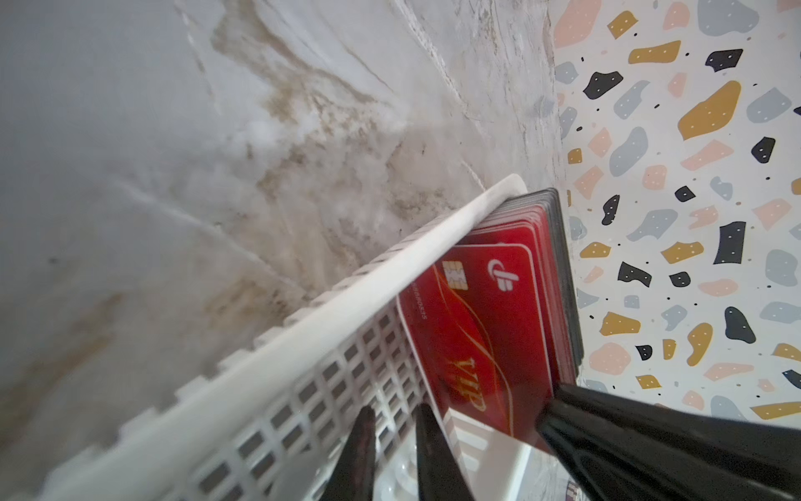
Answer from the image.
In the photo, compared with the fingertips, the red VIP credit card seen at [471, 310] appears higher.
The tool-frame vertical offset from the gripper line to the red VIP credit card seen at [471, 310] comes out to 0.023 meters up.
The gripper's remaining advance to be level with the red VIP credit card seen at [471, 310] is 0.026 meters.
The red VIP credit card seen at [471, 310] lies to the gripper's right.
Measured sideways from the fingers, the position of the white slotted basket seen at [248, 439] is 0.039 meters to the left.
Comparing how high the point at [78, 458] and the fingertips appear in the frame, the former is lower.
